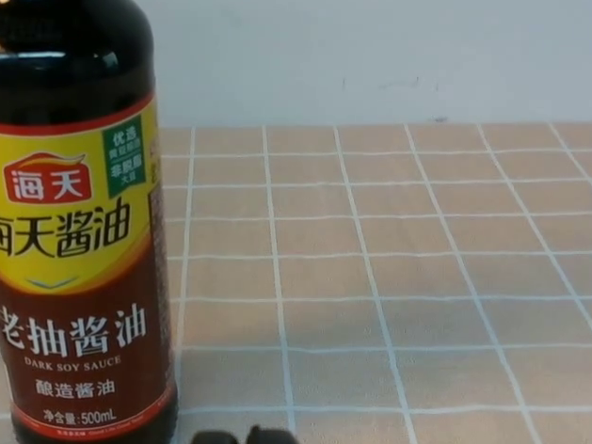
Q: Tell me the distance from the viewpoint to point (358, 343). Report lengths in cm. No need to be exact.
A: 41 cm.
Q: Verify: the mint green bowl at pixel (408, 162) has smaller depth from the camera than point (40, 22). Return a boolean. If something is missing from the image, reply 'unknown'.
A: unknown
Q: Give the pixel coordinates of the tiled tabletop. If something is missing from the image, reply 'unknown'.
A: (488, 294)
